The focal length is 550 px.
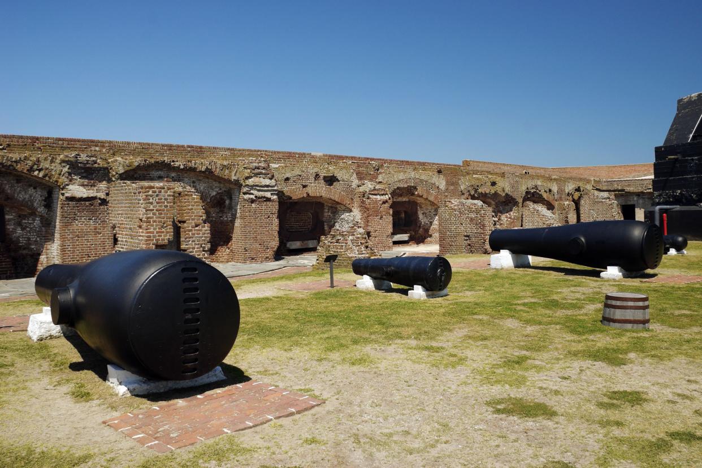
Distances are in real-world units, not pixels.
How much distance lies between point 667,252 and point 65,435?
14.4 metres

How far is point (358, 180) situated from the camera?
18969 mm

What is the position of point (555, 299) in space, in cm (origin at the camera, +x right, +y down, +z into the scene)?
(311, 99, 834)

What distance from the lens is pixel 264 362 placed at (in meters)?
5.30

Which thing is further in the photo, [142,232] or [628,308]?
[142,232]

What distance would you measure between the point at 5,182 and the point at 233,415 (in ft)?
37.5

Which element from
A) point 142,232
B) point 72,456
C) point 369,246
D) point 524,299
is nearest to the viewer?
point 72,456

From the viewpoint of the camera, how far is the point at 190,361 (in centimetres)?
414

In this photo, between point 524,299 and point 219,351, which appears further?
point 524,299

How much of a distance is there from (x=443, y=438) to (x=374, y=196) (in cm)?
1604

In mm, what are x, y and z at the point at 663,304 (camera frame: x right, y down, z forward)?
(4332, 982, 7617)

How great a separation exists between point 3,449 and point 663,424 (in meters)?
4.16

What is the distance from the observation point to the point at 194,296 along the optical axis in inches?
161

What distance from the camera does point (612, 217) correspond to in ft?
92.5

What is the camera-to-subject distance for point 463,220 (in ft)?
56.4

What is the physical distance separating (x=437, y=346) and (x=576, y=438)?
96.3 inches

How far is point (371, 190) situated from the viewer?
19.2 m

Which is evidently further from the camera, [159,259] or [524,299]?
[524,299]

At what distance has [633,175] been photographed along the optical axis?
36.8 m

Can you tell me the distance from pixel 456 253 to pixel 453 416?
45.5ft

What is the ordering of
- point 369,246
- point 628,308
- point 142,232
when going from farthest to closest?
point 369,246
point 142,232
point 628,308

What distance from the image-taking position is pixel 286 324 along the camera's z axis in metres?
7.02

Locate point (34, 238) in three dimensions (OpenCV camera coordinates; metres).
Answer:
(-7.62, 0.10, 13.23)
